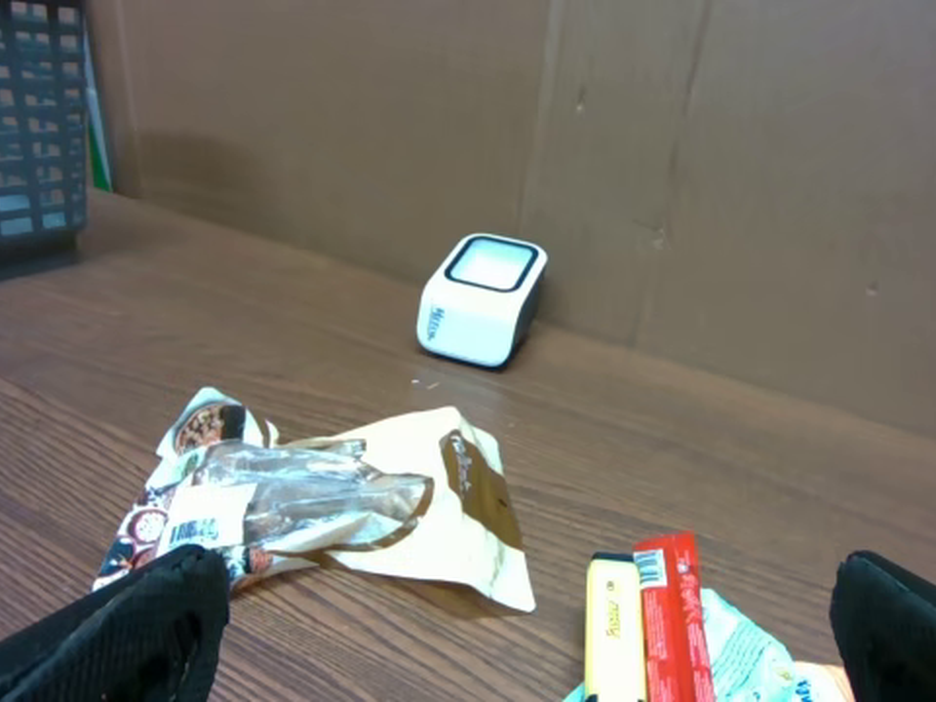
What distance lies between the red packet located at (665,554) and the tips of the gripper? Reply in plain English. Roughly 25.3 centimetres.
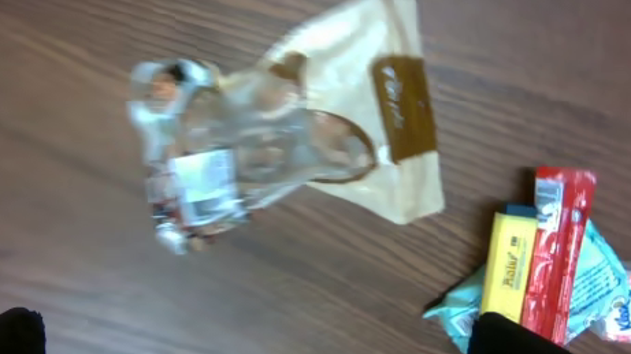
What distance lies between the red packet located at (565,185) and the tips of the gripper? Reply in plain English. Roughly 27.9 centimetres.
